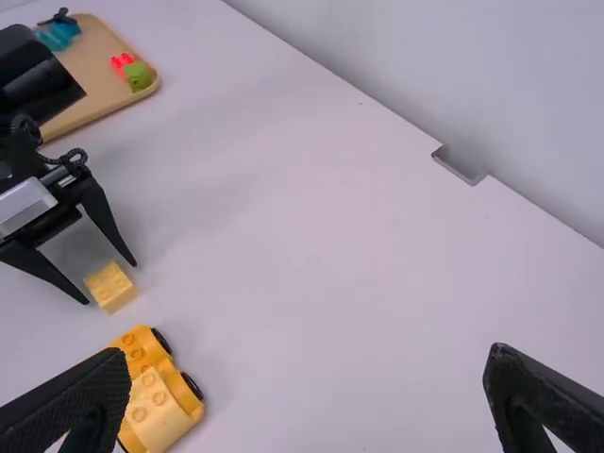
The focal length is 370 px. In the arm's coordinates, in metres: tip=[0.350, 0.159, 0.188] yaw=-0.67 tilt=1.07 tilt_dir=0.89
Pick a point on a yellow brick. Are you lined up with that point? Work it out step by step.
Yellow brick: pixel (109, 285)
Spot straight below the gripper: (305, 450)
Gap right in the picture: about -0.177 m
Gap up in the picture: about 0.128 m
Picture right, in the arm's axes = (cos(yaw), sin(yaw)) = (cos(-0.67), sin(-0.67)) = (0.784, -0.621)
Picture up, in the arm's axes = (-sin(yaw), cos(yaw)) = (0.621, 0.784)
Move = gap right * picture right + gap up * picture up = -0.177 * (0.784, -0.621) + 0.128 * (0.621, 0.784) = (-0.059, 0.210) m
Goal = tip + move = (0.350, 0.159) + (-0.059, 0.210) = (0.291, 0.369) m
Length of the move = sqrt((-0.059)^2 + 0.210^2) = 0.218 m
Lined up (within 0.02 m)? 0.218 >= 0.02, so no
